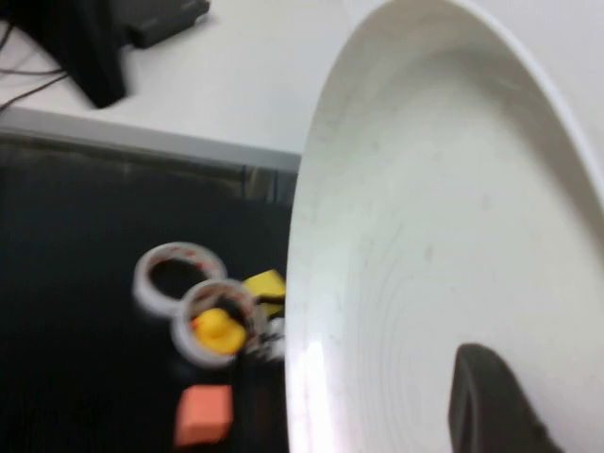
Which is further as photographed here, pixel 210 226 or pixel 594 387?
pixel 210 226

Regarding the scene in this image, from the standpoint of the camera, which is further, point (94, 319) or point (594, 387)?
point (94, 319)

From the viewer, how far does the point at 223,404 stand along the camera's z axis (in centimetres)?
50.1

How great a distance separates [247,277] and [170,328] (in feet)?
0.360

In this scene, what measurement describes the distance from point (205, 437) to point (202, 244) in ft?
0.726

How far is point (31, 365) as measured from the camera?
0.487m

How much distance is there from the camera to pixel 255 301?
57.6cm

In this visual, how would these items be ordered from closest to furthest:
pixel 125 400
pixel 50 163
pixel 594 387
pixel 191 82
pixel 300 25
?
pixel 594 387 < pixel 125 400 < pixel 50 163 < pixel 191 82 < pixel 300 25

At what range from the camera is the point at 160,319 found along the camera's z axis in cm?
55.4

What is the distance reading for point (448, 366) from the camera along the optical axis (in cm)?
15.4

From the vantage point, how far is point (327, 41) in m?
1.049

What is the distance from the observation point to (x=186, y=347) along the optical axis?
0.534m

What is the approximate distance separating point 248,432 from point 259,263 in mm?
198

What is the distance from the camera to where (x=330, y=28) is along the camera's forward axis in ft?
3.572

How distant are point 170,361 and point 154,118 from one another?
357mm

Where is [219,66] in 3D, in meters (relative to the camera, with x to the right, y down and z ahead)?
(-0.115, -0.259, 0.881)

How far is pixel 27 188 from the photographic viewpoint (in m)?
0.611

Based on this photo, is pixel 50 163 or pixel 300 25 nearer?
pixel 50 163

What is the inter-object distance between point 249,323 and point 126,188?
0.223 metres

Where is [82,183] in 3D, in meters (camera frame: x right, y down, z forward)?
(-0.237, -0.056, 0.639)

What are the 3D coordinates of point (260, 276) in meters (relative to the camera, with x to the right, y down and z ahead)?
(-0.037, 0.047, 0.610)

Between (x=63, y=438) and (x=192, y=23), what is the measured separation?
711 mm

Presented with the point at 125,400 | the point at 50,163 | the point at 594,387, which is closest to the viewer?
the point at 594,387
